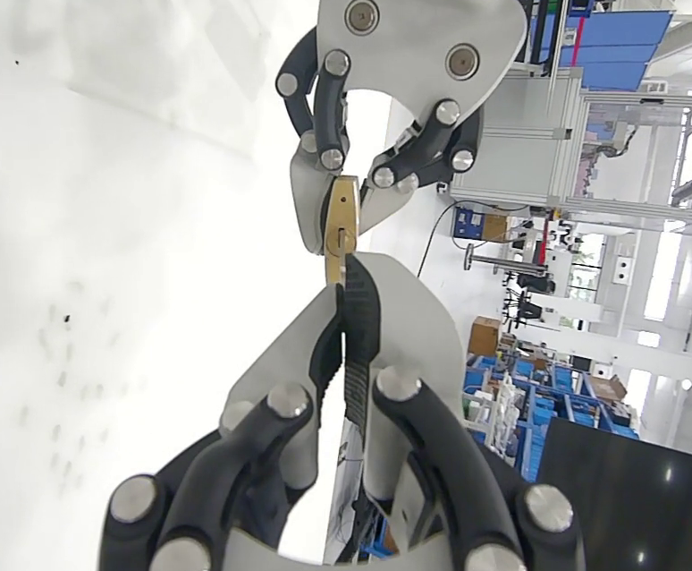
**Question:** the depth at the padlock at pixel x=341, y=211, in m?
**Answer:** 0.192

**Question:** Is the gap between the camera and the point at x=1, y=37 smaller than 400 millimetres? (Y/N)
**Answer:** Y

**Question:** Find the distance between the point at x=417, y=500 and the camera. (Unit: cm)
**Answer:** 7.8

